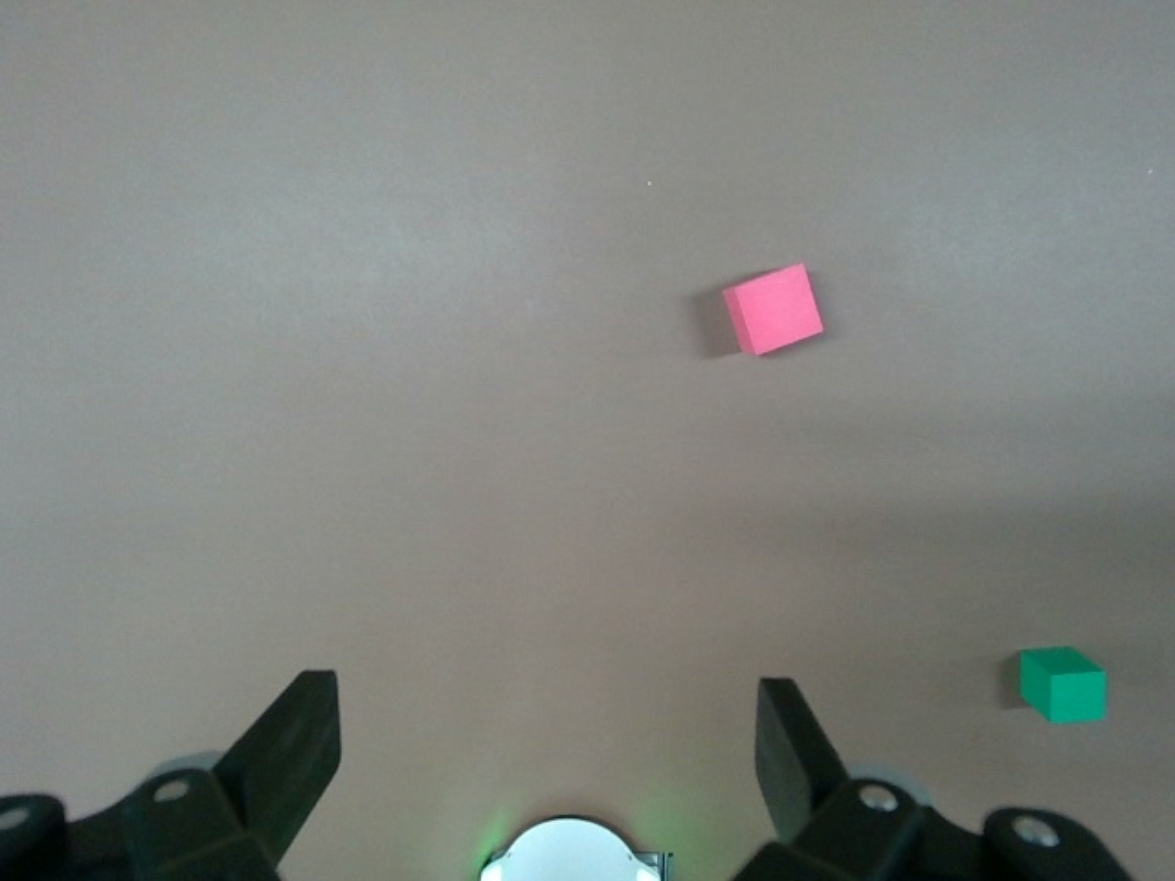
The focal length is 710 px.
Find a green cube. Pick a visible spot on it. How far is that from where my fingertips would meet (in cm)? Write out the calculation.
Where the fingertips would meet: at (548, 717), depth: about 16.4 cm
Green cube: at (1062, 683), depth: about 64.5 cm
Forward = object depth - fingertip depth = 64.5 - 16.4 = 48.1 cm
Right of the fingertips: about 43.9 cm
Down from the fingertips: about 15.3 cm
Straight-line distance = sqrt(forward^2 + right^2 + down^2) = sqrt(48.1^2 + 43.9^2 + 15.3^2) = 66.9 cm
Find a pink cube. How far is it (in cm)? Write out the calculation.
Position in the image: (773, 307)
Opposite edges: (734, 324), (814, 297)
Apparent size = sqrt((814 - 734)^2 + (324 - 297)^2) = 84 px
Real size: about 6.8 cm
Distance = focal length * real size / apparent size = 710 * 6.8 / 84 = 57.5 cm
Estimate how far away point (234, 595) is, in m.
0.703
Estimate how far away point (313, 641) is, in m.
0.709
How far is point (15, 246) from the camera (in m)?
0.646
